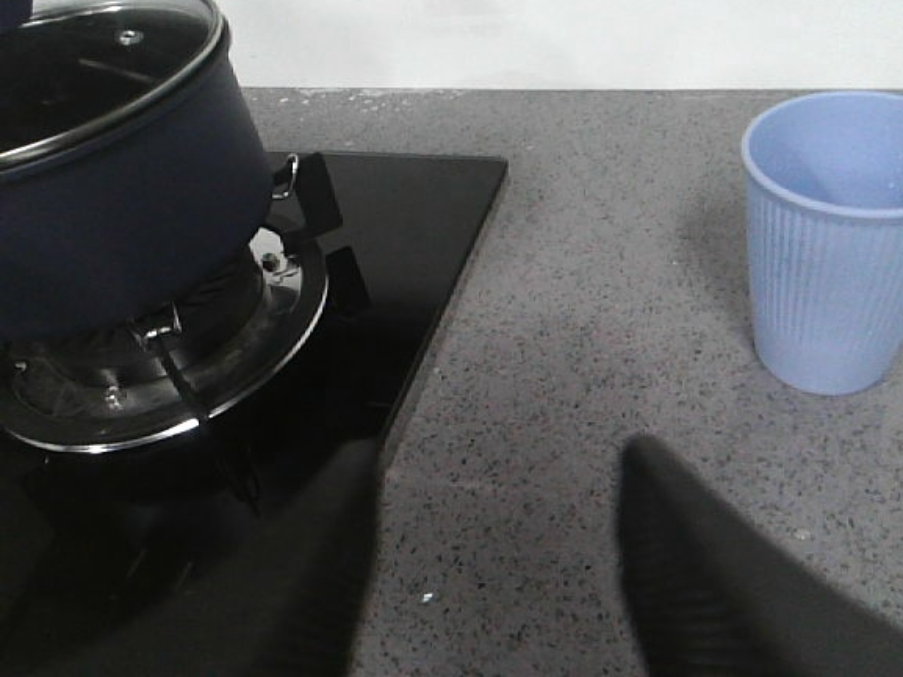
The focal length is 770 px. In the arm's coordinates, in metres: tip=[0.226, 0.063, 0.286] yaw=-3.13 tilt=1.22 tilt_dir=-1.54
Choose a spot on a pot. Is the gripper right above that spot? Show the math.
Pot: at (108, 224)
Going straight down, the gripper lands: below the image
Offset right in the image ≈ -0.153 m
Offset up in the image ≈ 0.168 m
Image right, in the arm's axes = (cos(yaw), sin(yaw)) = (cos(-3.13), sin(-3.13)) = (-1.000, -0.012)
Image up, in the arm's axes = (-sin(yaw), cos(yaw)) = (0.012, -1.000)
Move = offset right · image right + offset up · image up = -0.153 · (-1.000, -0.012) + 0.168 · (0.012, -1.000) = (0.155, -0.166) m
Goal = tip + move = (0.226, 0.063) + (0.155, -0.166) = (0.381, -0.103) m
Length of the move = √(0.155² + (-0.166)²) = 0.227 m
Lined up (within 0.02 m)? 0.227 ≥ 0.02, so no
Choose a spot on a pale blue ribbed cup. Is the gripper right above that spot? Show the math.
Pale blue ribbed cup: at (861, 239)
Going straight down, the gripper lands: below the image
Offset right in the image ≈ 0.113 m
Offset up in the image ≈ 0.137 m
Image right, in the arm's axes = (cos(yaw), sin(yaw)) = (cos(-3.13), sin(-3.13)) = (-1.000, -0.012)
Image up, in the arm's axes = (-sin(yaw), cos(yaw)) = (0.012, -1.000)
Move = offset right · image right + offset up · image up = 0.113 · (-1.000, -0.012) + 0.137 · (0.012, -1.000) = (-0.111, -0.138) m
Goal = tip + move = (0.226, 0.063) + (-0.111, -0.138) = (0.115, -0.075) m
Length of the move = √((-0.111)² + (-0.138)²) = 0.177 m
Lined up (within 0.02 m)? 0.177 ≥ 0.02, so no
